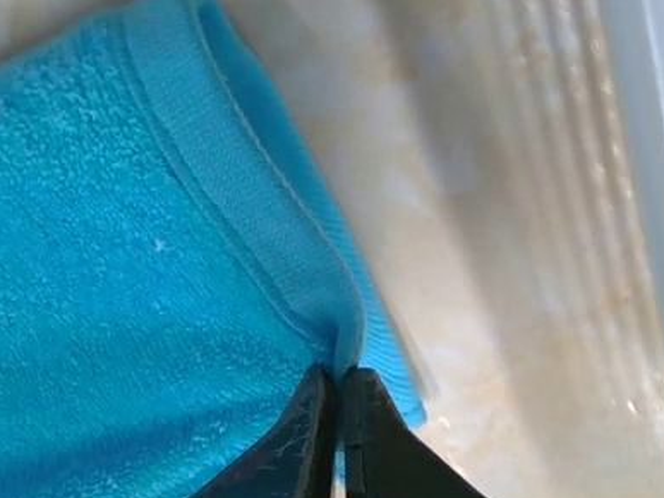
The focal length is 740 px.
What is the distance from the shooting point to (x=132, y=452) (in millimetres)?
201

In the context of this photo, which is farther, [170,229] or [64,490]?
[64,490]

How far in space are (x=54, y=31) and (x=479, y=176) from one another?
0.327 feet

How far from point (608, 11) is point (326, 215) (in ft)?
0.250

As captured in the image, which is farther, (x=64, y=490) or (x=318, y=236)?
(x=64, y=490)

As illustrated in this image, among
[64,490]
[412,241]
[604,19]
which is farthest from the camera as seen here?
[64,490]

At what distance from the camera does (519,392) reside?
0.203m

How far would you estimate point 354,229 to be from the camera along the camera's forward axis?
182 mm

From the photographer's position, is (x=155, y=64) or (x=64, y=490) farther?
(x=64, y=490)

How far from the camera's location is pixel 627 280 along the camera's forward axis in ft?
0.607

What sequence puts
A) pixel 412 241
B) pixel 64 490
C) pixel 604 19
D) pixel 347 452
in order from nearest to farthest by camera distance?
pixel 347 452 → pixel 604 19 → pixel 412 241 → pixel 64 490

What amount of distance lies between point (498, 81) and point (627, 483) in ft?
0.429

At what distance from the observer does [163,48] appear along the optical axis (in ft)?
0.510

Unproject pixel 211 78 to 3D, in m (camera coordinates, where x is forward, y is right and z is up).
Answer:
(0.157, -0.025, 0.035)

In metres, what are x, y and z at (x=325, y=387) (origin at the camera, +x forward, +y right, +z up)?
(0.127, -0.001, -0.024)

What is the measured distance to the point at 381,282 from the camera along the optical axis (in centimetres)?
18.9

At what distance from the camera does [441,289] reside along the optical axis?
0.620 feet

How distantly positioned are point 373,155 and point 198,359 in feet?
0.221

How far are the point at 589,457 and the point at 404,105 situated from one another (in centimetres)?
12.0

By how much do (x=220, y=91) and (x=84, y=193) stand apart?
0.134 ft

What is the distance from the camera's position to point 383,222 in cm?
18.1

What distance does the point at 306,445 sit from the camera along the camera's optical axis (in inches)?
3.87

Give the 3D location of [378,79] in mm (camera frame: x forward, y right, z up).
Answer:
(165, 10, 37)
